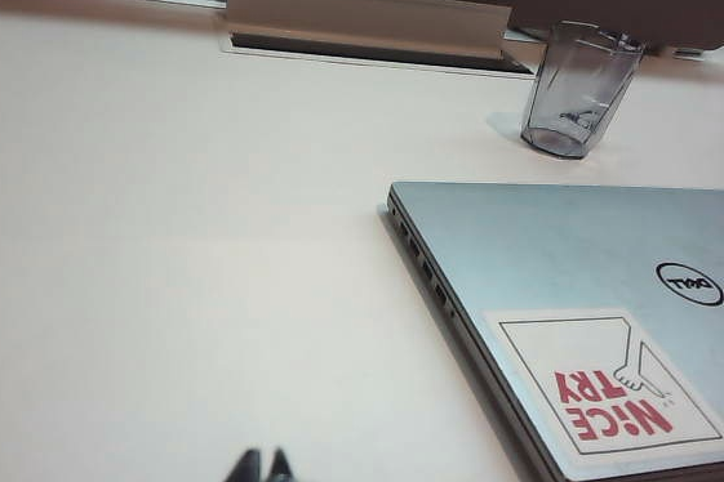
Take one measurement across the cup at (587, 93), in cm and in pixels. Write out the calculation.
Physical span ≈ 7.2 cm
Edges: (537, 77), (618, 104)
Span in pixels = sqrt((618 - 537)^2 + (104 - 77)^2) = 85 px
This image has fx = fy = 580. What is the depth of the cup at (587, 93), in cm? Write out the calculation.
Distance = focal length * physical span / span in pixels = 580 * 7.2 / 85 = 49.1 cm
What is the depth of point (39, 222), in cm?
34.6
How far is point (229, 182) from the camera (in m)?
0.417
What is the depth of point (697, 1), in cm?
85.1
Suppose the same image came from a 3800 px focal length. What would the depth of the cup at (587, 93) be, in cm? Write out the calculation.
Distance = focal length * physical span / span in pixels = 3800 * 7.2 / 85 = 321.9 cm
